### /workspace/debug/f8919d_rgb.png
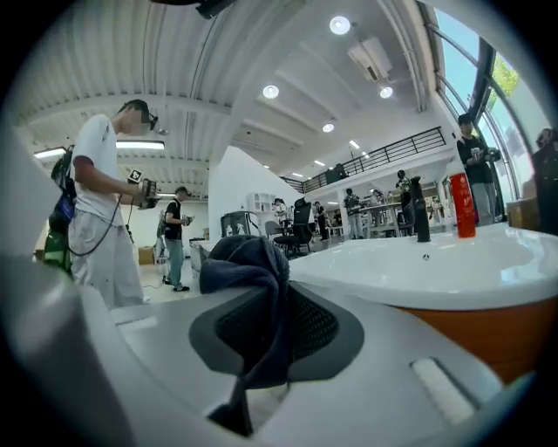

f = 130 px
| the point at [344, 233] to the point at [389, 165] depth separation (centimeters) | 184 |
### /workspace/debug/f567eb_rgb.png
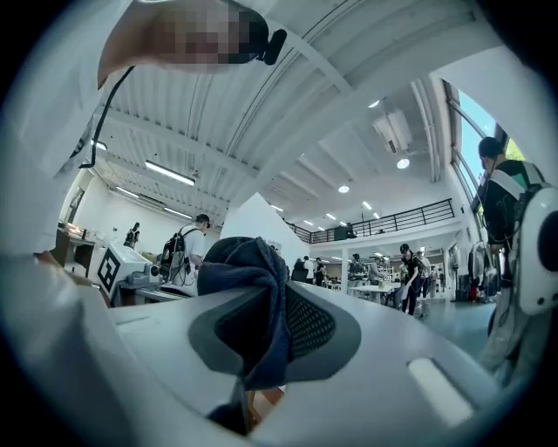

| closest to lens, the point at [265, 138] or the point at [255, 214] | point at [265, 138] |
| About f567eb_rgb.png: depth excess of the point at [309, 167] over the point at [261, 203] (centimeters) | 167 |
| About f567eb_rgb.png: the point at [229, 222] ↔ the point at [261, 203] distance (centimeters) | 165 |
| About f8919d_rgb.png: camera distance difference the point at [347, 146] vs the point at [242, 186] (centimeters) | 249 |
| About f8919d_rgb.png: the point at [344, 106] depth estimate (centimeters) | 488 |
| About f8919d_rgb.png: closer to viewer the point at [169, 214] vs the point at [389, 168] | point at [169, 214] |
